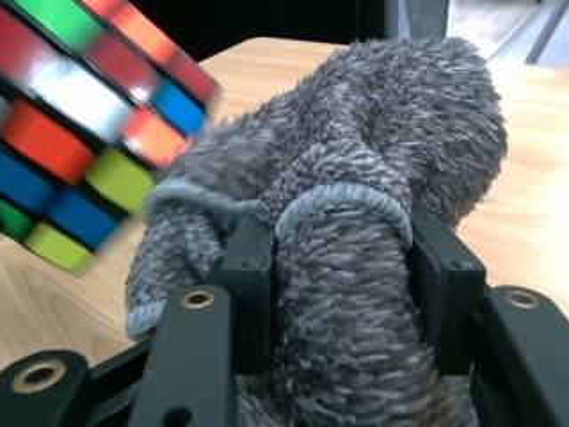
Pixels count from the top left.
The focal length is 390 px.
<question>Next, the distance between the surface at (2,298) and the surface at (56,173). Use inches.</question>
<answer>About 9.0 inches</answer>
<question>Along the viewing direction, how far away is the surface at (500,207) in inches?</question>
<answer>About 9.9 inches</answer>
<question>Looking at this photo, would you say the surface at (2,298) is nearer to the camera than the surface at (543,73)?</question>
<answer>Yes</answer>
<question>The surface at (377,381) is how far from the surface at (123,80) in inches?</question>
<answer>About 3.5 inches</answer>
